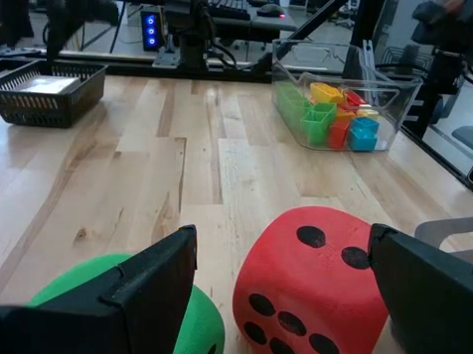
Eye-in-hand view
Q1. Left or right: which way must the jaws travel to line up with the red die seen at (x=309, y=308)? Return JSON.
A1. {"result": "right"}

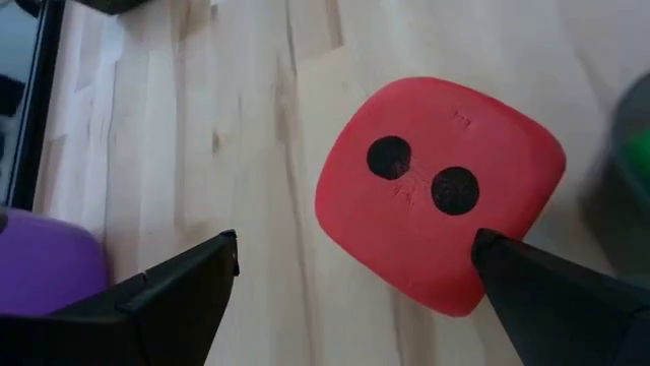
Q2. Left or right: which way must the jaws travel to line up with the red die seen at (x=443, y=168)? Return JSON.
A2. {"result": "right"}

